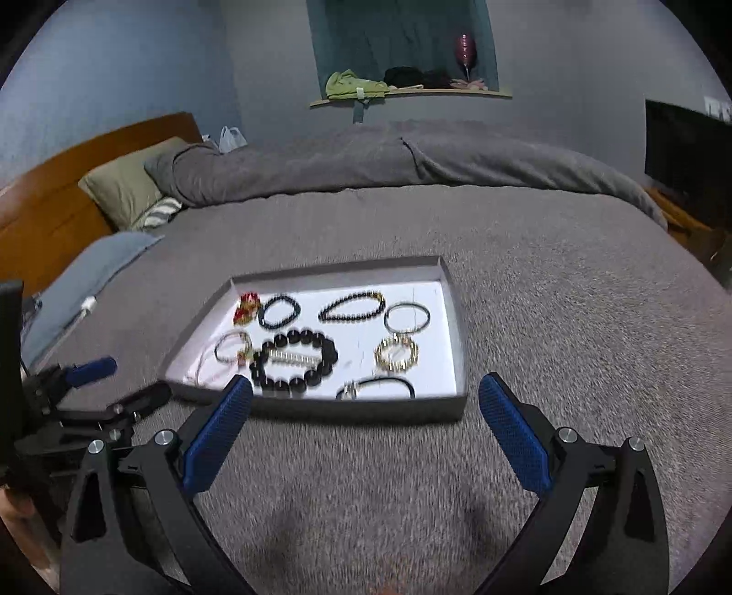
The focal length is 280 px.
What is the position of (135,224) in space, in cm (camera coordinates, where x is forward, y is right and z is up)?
(84.6, -93.2, 30.9)

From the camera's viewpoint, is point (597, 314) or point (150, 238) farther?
point (150, 238)

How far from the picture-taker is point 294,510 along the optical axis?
0.145m

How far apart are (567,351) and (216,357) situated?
1.208 ft

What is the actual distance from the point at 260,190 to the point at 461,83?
2.184 meters

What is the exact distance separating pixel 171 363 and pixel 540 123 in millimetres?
2608

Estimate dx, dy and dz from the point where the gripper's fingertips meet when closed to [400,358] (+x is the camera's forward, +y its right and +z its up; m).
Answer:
(0.119, 0.033, -0.016)

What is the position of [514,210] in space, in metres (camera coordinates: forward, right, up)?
(0.491, 0.308, 0.182)

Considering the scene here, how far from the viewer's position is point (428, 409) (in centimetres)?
17.9

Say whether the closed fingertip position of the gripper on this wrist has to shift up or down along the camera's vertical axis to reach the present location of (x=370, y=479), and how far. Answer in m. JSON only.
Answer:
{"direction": "down", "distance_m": 0.084}

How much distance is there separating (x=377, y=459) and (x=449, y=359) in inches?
4.25

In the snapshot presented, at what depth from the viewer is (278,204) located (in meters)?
0.730

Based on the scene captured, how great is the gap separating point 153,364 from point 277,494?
26.1 centimetres

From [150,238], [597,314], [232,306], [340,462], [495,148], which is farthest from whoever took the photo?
[150,238]

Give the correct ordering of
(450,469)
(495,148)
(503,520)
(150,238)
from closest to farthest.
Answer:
(503,520)
(450,469)
(495,148)
(150,238)

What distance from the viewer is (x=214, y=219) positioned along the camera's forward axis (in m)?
0.763

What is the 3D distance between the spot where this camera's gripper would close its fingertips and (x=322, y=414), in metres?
0.090

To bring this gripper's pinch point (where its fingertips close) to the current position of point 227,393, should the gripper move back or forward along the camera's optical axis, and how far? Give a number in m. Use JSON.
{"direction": "back", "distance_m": 0.037}

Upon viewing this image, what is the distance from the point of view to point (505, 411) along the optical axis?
0.084 metres

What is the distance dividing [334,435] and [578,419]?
19.1 centimetres

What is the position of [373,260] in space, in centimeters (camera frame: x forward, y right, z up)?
(33.5, 1.3, 4.7)

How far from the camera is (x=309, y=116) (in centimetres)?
193.5

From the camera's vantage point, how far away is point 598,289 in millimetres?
265

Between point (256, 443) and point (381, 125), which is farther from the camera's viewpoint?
point (381, 125)

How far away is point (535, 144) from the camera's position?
1.979 ft

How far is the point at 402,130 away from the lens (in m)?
1.034

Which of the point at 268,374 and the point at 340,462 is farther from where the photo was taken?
the point at 268,374
